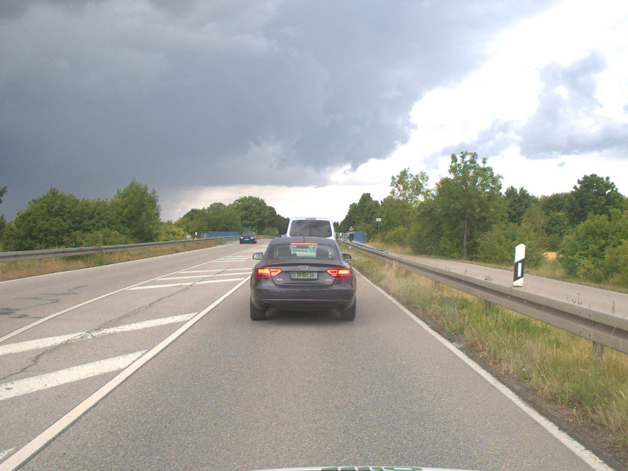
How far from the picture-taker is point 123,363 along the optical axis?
7.43 m

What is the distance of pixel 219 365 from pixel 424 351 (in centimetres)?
265

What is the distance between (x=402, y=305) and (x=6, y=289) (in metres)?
10.2

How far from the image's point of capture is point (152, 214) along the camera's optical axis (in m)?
49.5

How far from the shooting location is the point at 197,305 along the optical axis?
13.1m

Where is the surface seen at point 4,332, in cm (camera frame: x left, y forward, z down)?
(457, 958, 137)

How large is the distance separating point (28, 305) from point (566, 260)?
17.6 metres

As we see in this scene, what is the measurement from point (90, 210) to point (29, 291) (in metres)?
32.2

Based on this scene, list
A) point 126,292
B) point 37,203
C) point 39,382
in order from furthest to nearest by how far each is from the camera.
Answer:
point 37,203
point 126,292
point 39,382

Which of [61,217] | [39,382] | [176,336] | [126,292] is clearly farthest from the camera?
[61,217]

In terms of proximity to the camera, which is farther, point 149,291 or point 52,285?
point 52,285

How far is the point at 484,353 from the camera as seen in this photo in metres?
7.64

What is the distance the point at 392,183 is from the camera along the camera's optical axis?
52.0 metres

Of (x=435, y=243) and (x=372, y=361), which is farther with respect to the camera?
(x=435, y=243)

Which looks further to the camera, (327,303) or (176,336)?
(327,303)

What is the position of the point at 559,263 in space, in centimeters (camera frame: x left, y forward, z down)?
(-995, 2528, 110)

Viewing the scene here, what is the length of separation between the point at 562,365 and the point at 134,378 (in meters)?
4.25

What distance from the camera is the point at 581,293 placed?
16.3m

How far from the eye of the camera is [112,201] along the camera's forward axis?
1968 inches

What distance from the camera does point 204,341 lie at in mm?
8829

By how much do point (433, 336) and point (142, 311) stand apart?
5717 mm

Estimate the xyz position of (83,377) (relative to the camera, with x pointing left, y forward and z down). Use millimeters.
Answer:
(2396, 6716, 1415)

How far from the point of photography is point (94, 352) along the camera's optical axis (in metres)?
8.03
